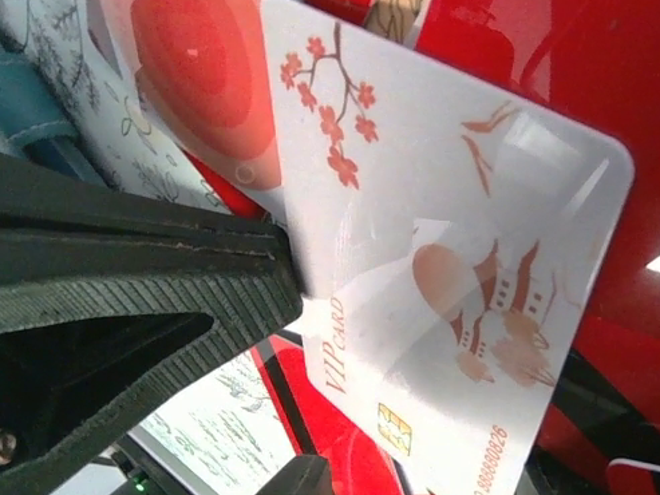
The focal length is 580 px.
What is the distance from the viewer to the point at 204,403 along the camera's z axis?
24.2 centimetres

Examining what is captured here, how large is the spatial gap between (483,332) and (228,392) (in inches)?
5.73

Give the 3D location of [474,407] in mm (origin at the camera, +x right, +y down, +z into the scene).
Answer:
(23, 26, 89)

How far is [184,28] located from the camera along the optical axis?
0.098 m

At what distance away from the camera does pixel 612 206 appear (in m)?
0.053

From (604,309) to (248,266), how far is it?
2.40 inches

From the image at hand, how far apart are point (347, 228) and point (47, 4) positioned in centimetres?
9.3

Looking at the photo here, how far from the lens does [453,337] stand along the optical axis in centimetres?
8.4

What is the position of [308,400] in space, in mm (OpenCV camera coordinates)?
(-5, 39, 146)

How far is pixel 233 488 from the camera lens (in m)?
0.307

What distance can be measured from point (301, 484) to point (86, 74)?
0.110 m

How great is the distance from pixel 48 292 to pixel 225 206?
0.041 metres

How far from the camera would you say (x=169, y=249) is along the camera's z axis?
101 mm

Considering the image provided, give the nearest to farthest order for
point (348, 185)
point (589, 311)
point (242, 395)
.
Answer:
point (589, 311), point (348, 185), point (242, 395)

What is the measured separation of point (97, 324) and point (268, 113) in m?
0.070

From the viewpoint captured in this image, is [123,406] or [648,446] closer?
[648,446]

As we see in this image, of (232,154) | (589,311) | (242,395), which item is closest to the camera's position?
(589,311)

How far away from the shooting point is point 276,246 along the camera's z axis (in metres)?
0.106

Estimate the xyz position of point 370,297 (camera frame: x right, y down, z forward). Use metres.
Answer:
(0.007, 0.008, 0.097)

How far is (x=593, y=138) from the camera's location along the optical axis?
5.1 cm

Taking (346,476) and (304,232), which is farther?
(346,476)

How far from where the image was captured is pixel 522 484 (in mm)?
85

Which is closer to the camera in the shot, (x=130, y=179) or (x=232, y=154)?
(x=232, y=154)
